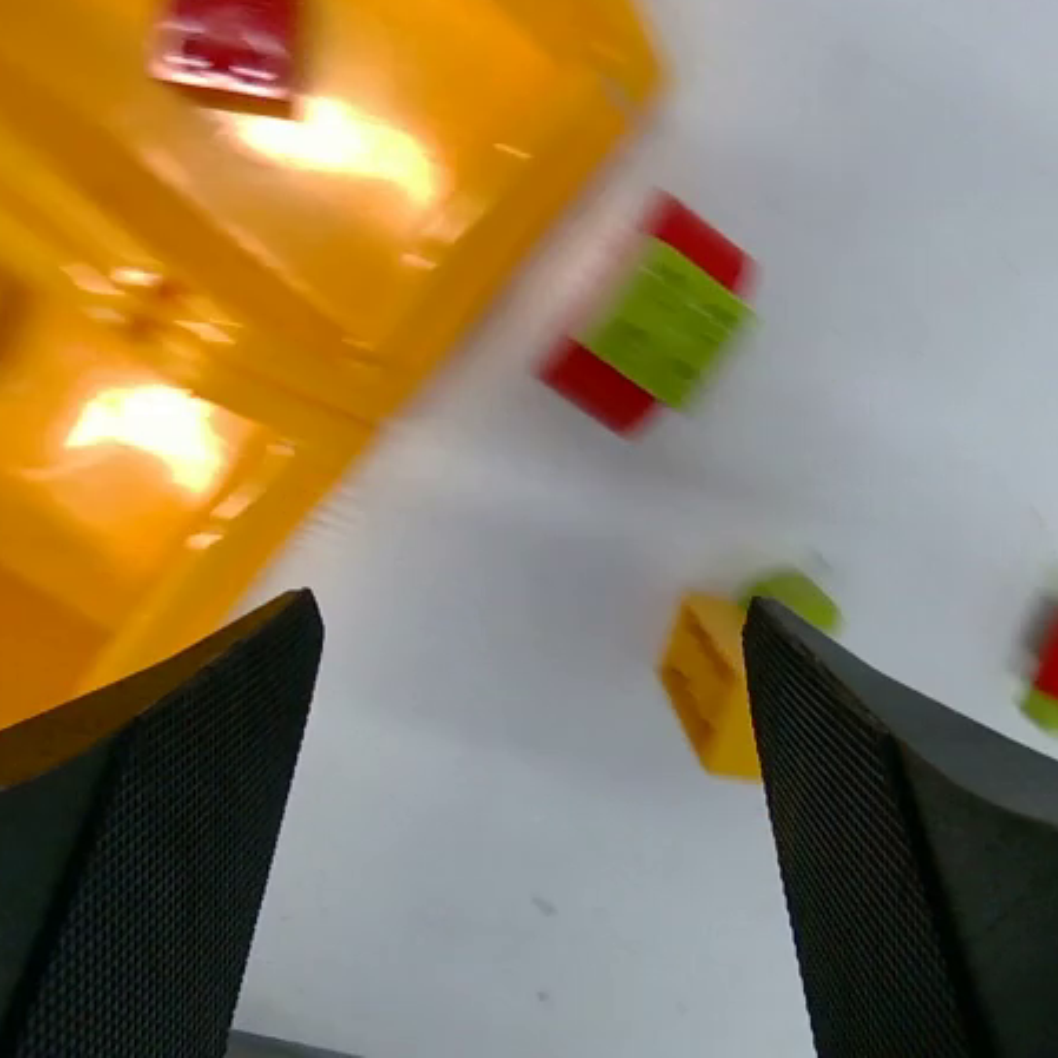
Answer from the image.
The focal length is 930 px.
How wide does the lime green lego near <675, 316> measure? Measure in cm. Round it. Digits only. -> 3
